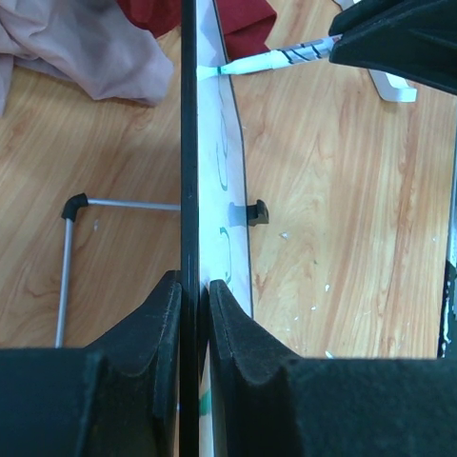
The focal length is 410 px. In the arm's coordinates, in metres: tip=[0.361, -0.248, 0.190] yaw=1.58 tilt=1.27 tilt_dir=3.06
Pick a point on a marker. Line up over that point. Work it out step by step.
Marker: at (311, 51)
Where the gripper would land: (125, 340)
Offset right in the picture ≈ 0.057 m
Offset up in the picture ≈ 0.123 m
Picture right, in the arm's axes = (cos(yaw), sin(yaw)) = (cos(1.58), sin(1.58)) = (-0.009, 1.000)
Picture up, in the arm's axes = (-sin(yaw), cos(yaw)) = (-1.000, -0.009)
Move = offset right * picture right + offset up * picture up = 0.057 * (-0.009, 1.000) + 0.123 * (-1.000, -0.009) = (-0.124, 0.056) m
Goal = tip + move = (0.361, -0.248) + (-0.124, 0.056) = (0.237, -0.192) m
Distance to move = sqrt((-0.124)^2 + 0.056^2) = 0.136 m
Lined up to begin with (within 0.02 m)? 0.136 >= 0.02, so no
